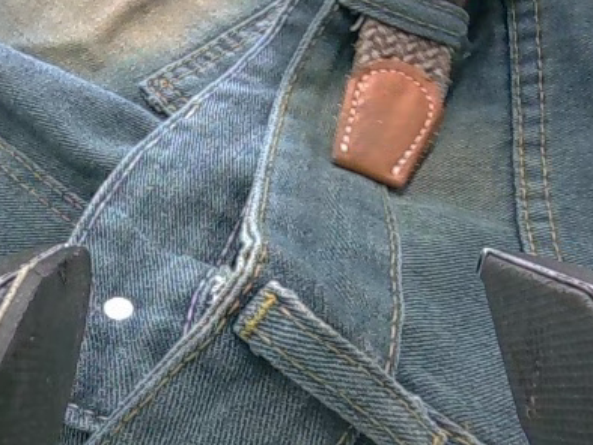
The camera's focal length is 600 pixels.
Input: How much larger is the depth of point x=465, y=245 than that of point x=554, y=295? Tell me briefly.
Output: Point x=465, y=245 is more remote from the camera than point x=554, y=295 by 104mm.
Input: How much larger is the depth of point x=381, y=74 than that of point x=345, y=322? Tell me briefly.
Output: Point x=381, y=74 is more remote from the camera than point x=345, y=322 by 50mm.
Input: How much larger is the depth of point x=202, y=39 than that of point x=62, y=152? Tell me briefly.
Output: Point x=202, y=39 is more remote from the camera than point x=62, y=152 by 41mm.
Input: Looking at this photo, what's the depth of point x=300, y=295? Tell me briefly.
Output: Measured from the camera, point x=300, y=295 is 149mm away.
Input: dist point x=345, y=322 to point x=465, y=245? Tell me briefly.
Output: The distance from point x=345, y=322 to point x=465, y=245 is 58mm.
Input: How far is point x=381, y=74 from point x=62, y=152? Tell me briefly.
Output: The vector from point x=381, y=74 to point x=62, y=152 has a length of 106mm.
